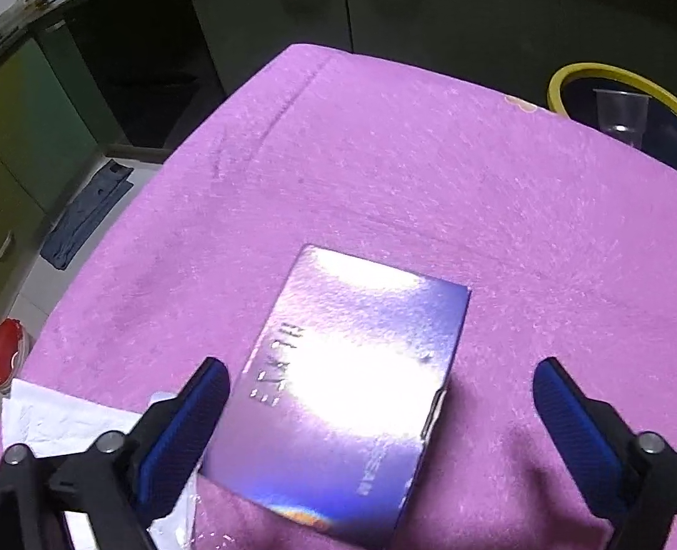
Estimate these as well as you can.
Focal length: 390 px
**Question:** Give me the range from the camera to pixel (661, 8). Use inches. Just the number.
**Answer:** 13.6

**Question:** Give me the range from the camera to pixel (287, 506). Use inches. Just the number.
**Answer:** 3.2

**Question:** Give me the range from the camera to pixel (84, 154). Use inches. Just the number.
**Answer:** 54.1

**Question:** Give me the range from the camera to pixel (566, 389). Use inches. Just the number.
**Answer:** 3.4

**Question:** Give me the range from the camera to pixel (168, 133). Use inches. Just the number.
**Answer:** 47.6

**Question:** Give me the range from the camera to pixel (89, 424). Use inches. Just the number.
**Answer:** 6.3

